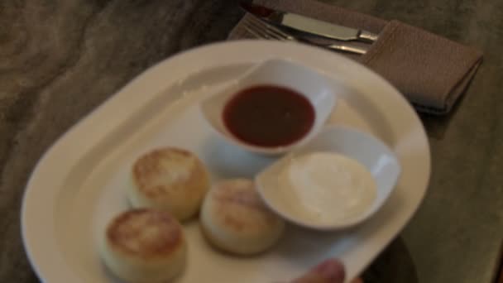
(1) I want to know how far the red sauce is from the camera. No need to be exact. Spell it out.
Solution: Seventy-three centimetres.
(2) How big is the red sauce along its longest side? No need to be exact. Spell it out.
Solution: Seven centimetres.
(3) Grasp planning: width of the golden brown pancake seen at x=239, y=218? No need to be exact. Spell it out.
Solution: Six centimetres.
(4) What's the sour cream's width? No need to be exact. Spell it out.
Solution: Seven centimetres.
